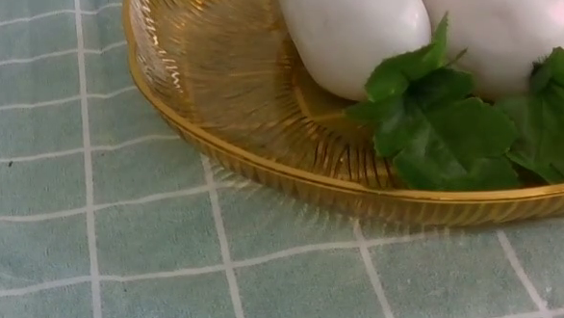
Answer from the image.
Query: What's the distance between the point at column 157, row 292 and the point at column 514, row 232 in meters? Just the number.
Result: 0.127
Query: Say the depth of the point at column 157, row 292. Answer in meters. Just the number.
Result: 0.293
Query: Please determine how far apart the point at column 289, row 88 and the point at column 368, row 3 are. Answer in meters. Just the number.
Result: 0.062
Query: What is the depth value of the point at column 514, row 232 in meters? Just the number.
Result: 0.319
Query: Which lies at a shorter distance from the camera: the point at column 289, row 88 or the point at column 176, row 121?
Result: point at column 176, row 121
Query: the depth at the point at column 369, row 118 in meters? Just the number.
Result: 0.356
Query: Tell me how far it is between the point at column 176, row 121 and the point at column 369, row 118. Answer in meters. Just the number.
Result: 0.085
